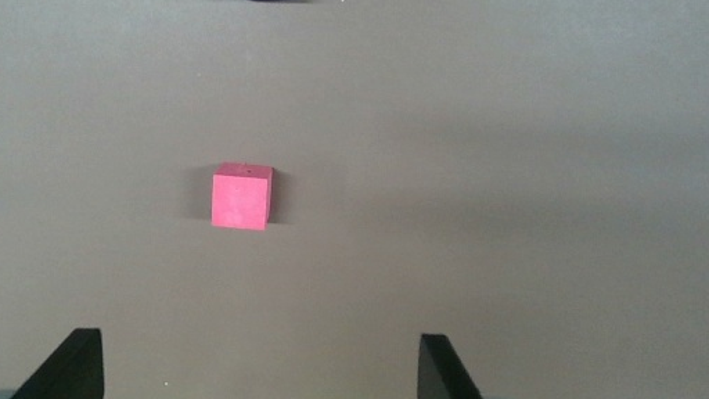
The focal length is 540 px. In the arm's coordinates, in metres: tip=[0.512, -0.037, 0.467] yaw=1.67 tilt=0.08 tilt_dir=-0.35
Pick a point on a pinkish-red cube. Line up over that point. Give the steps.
Pinkish-red cube: at (243, 186)
Going straight down, the gripper lands at: (301, 147)
Offset right in the picture ≈ -0.062 m
Offset up in the picture ≈ -0.032 m
Picture right, in the arm's axes = (cos(yaw), sin(yaw)) = (cos(1.67), sin(1.67)) = (-0.099, 0.995)
Picture up, in the arm's axes = (-sin(yaw), cos(yaw)) = (-0.995, -0.099)
Move = offset right × picture right + offset up × picture up = -0.062 × (-0.099, 0.995) + (-0.032) × (-0.995, -0.099) = (0.038, -0.059) m
New position = tip + move = (0.512, -0.037) + (0.038, -0.059) = (0.550, -0.096) m
Length of the move = √(0.038² + (-0.059)²) = 0.070 m
Lined up before moving (within 0.02 m)? 0.070 ≥ 0.02, so no
